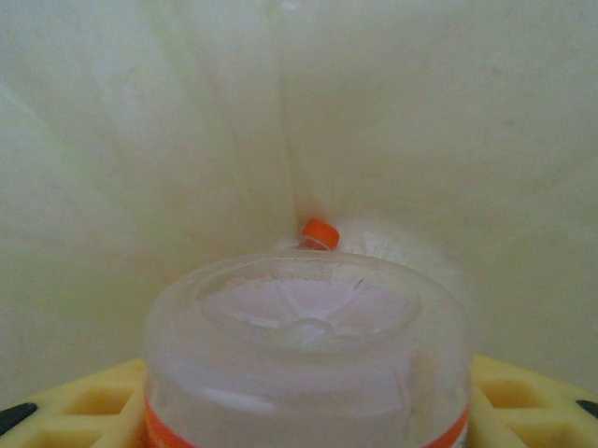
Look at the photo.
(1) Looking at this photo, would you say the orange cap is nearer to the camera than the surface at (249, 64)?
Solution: nope
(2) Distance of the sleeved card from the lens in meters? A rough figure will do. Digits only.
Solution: not in the image
